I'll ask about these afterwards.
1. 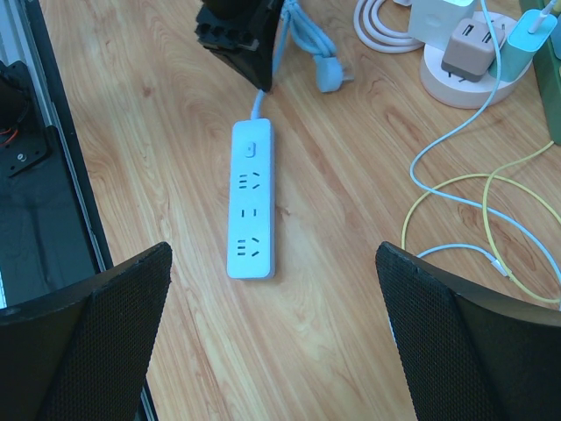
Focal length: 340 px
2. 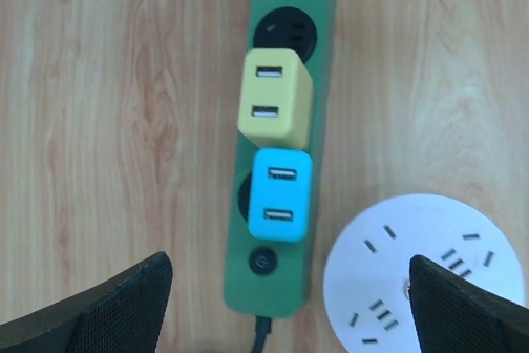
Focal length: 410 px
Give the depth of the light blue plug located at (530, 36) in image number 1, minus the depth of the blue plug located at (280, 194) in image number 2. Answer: 10.9 cm
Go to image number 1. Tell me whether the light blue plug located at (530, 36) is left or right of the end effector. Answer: right
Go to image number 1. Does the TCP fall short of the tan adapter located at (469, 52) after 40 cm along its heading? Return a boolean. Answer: false
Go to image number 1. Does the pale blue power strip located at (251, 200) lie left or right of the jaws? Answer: left
